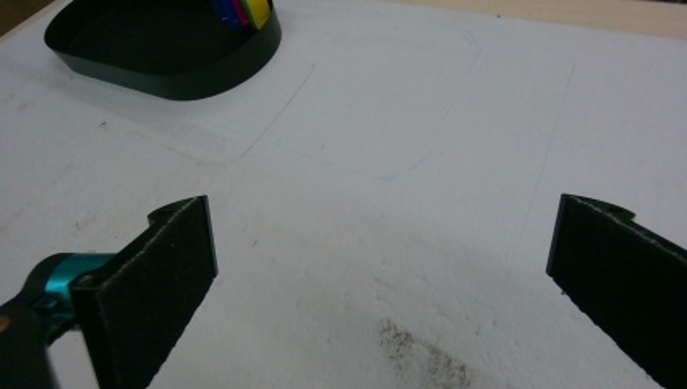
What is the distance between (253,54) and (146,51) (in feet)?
0.516

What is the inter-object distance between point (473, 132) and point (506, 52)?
0.092 meters

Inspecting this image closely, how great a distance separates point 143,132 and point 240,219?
15.0cm

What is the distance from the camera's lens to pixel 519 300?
0.185m

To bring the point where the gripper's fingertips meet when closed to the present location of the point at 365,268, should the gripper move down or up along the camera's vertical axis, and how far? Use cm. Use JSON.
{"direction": "down", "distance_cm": 3.8}

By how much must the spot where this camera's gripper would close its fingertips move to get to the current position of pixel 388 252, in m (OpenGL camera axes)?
(0.018, -0.029, -0.101)

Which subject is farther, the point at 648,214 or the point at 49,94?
the point at 49,94

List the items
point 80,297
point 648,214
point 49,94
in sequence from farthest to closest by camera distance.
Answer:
1. point 49,94
2. point 648,214
3. point 80,297

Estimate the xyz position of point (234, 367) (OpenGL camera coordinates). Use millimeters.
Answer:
(-60, -95, -193)

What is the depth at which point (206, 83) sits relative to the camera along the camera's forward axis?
314 millimetres

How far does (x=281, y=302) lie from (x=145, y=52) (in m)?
0.341

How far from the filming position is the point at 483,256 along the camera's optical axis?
0.201 m

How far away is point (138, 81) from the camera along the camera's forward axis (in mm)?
335

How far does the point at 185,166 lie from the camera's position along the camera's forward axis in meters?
0.285

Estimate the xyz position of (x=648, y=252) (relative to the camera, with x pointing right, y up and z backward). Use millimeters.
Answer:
(58, -11, -66)

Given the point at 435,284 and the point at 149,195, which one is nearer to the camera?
the point at 435,284

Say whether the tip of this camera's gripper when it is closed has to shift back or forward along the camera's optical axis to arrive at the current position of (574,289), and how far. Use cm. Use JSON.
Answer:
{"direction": "back", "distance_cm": 2.7}

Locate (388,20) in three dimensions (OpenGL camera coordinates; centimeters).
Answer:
(4.4, 17.0, -34.3)

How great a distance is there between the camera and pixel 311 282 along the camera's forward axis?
0.211 m

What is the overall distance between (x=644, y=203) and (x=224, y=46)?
0.376 m

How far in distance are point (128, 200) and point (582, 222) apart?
296 millimetres

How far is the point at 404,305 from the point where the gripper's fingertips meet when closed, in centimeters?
10.2

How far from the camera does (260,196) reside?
254mm

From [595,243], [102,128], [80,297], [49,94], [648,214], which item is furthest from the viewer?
[49,94]

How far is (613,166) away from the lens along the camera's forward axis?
0.711 feet

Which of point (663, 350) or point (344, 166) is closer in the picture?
point (663, 350)

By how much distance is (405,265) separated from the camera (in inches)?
8.15
